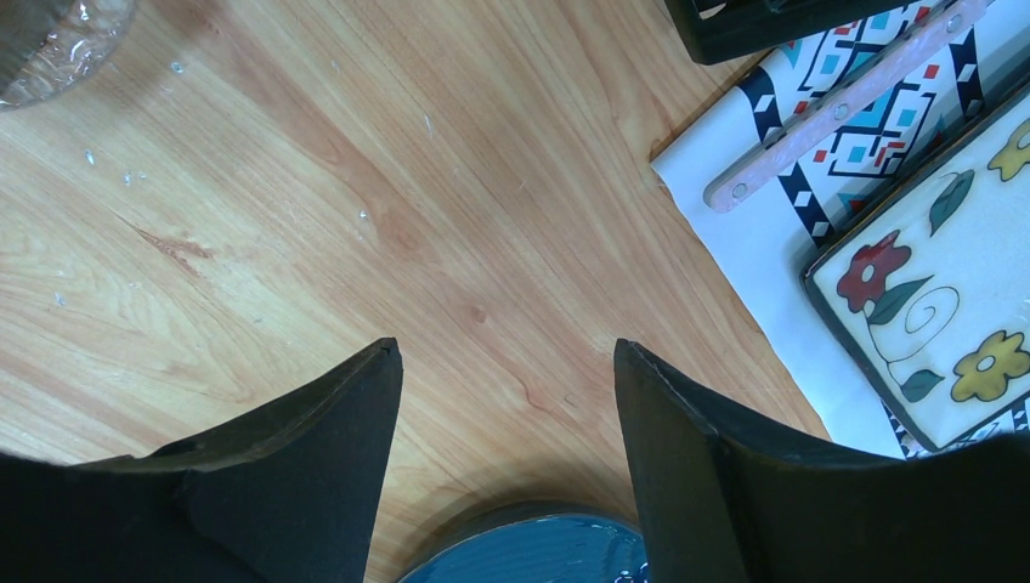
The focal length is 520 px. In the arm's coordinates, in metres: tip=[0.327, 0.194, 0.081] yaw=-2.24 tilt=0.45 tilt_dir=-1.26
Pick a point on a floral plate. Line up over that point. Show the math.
Floral plate: at (917, 286)
Going straight down, the gripper lands at: (453, 256)
Gap right in the image ≈ 0.224 m
Gap up in the image ≈ -0.037 m
Image right, in the arm's axes = (cos(yaw), sin(yaw)) = (cos(-2.24), sin(-2.24)) = (-0.620, -0.784)
Image up, in the arm's axes = (-sin(yaw), cos(yaw)) = (0.784, -0.620)
Move = gap right * image right + gap up * image up = 0.224 * (-0.620, -0.784) + (-0.037) * (0.784, -0.620) = (-0.168, -0.153) m
Goal = tip + move = (0.327, 0.194) + (-0.168, -0.153) = (0.159, 0.041) m
Distance to move = sqrt((-0.168)^2 + (-0.153)^2) = 0.227 m
Lined up before moving (within 0.02 m)? 0.227 >= 0.02, so no
